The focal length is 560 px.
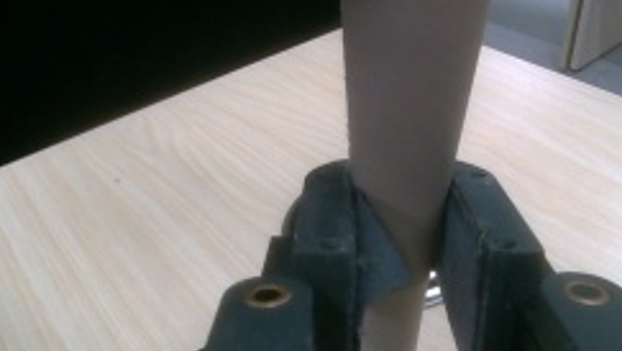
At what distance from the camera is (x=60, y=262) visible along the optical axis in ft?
1.298

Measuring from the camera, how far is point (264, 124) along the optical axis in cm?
51.0

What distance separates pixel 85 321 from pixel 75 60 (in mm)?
720

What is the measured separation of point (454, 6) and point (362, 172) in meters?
0.029

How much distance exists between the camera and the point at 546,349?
66mm

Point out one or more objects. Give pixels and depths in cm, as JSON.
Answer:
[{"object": "spoon", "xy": [418, 55], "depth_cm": 6.4}]

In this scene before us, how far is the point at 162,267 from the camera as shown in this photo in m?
0.384

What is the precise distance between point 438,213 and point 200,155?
16.17 inches

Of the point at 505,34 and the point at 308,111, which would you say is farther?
the point at 505,34

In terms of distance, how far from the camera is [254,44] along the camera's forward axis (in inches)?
45.77

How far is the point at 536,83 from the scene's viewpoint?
0.527 m

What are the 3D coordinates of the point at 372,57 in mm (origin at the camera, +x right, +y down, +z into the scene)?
(7, -14, 66)

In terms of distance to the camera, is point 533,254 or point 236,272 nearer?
point 533,254

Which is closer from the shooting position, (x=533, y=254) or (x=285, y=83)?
(x=533, y=254)

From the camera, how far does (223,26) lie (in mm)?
1107

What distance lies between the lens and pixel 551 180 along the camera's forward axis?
416 mm

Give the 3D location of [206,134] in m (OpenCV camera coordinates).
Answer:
(-0.093, -0.037, 0.505)

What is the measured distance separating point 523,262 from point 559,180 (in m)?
0.382
